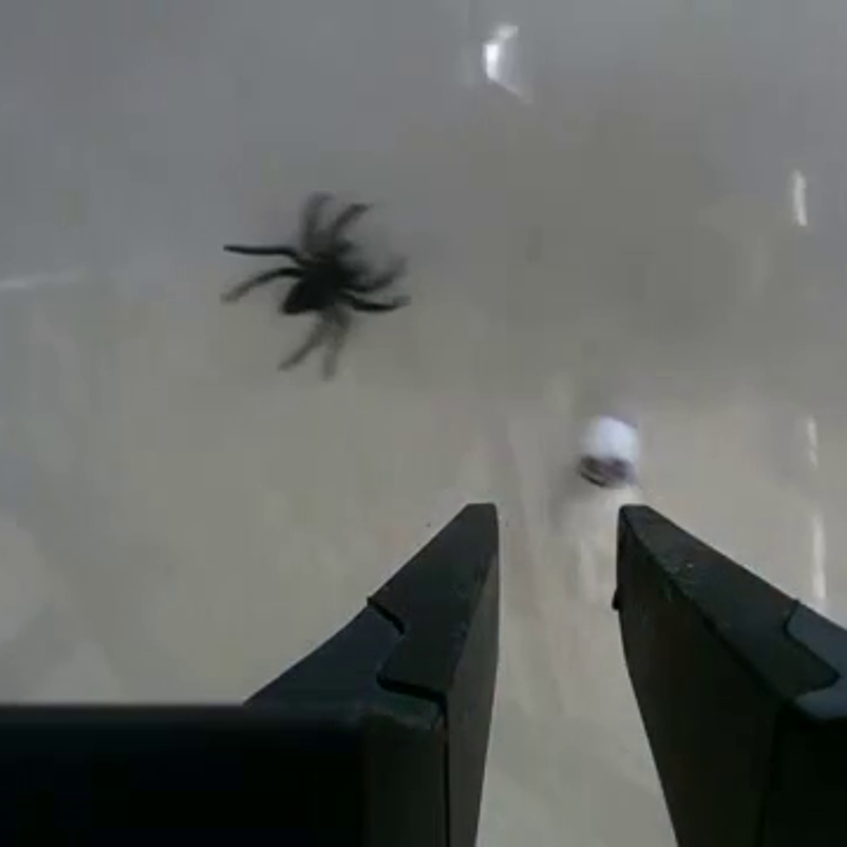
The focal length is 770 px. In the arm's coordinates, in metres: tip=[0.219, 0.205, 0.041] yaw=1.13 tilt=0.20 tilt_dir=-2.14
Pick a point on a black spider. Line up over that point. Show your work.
Black spider: pixel (335, 283)
Where the gripper would land: (598, 448)
Error right in the image ≈ -0.049 m
Error up in the image ≈ 0.030 m
Image right, in the arm's axes = (cos(yaw), sin(yaw)) = (cos(1.13), sin(1.13)) = (0.427, 0.904)
Image up, in the arm's axes = (-sin(yaw), cos(yaw)) = (-0.904, 0.427)
Move = error right × image right + error up × image up = -0.049 × (0.427, 0.904) + 0.030 × (-0.904, 0.427) = (-0.048, -0.031) m
New position = tip + move = (0.219, 0.205) + (-0.048, -0.031) = (0.171, 0.174) m
Length of the move = √((-0.048)² + (-0.031)²) = 0.057 m
Lined up before the move (within 0.02 m)? 0.057 ≥ 0.02, so no
